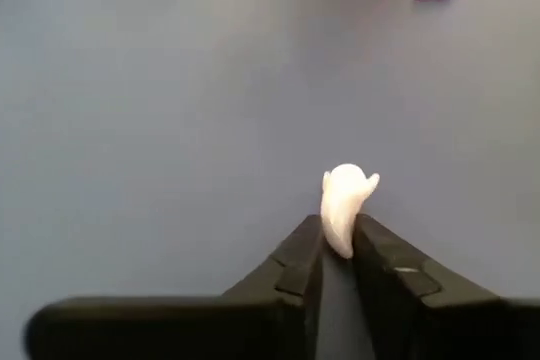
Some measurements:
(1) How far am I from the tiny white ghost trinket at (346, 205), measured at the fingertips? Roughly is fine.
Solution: 1 cm
